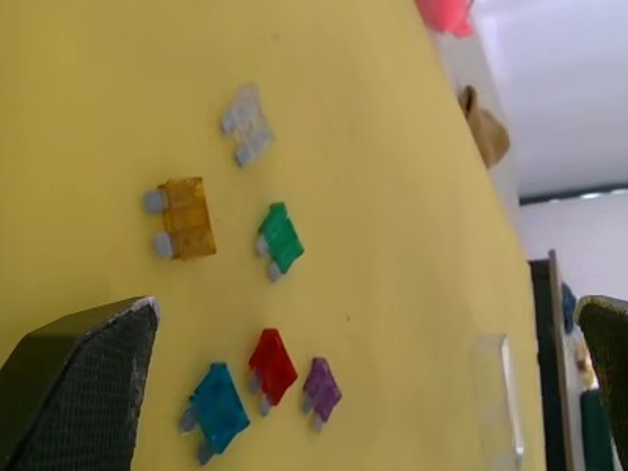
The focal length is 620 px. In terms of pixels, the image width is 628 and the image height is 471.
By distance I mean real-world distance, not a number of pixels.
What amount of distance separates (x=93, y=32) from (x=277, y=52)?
93 millimetres

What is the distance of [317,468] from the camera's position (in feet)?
0.648

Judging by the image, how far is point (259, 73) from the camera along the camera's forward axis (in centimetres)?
20.4

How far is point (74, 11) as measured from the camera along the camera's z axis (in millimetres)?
131

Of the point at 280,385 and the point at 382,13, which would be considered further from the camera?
the point at 382,13

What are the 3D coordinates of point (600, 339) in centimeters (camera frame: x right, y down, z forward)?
(4.4, 1.6, 9.5)

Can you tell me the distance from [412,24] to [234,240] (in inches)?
11.19

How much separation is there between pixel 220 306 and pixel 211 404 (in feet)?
0.089

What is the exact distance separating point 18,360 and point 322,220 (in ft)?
0.545

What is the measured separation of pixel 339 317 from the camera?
0.232 meters

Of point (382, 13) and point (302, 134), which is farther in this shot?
point (382, 13)

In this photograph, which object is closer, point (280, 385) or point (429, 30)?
point (280, 385)

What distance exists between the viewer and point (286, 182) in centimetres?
21.0

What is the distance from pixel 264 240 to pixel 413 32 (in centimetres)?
27.2

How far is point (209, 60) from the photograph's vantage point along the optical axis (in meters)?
0.178

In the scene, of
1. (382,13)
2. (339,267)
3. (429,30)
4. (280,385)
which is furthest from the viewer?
(429,30)

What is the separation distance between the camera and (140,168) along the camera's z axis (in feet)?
0.465

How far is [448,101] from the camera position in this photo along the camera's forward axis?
473mm

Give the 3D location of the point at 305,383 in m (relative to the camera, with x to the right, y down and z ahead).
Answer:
(-0.003, 0.048, 0.198)

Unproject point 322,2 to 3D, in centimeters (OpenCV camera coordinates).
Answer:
(0.3, -9.9, 26.9)

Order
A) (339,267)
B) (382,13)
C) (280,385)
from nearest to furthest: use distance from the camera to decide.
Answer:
(280,385)
(339,267)
(382,13)

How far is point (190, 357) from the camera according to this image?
0.147 metres

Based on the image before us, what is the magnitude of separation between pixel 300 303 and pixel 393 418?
90 mm
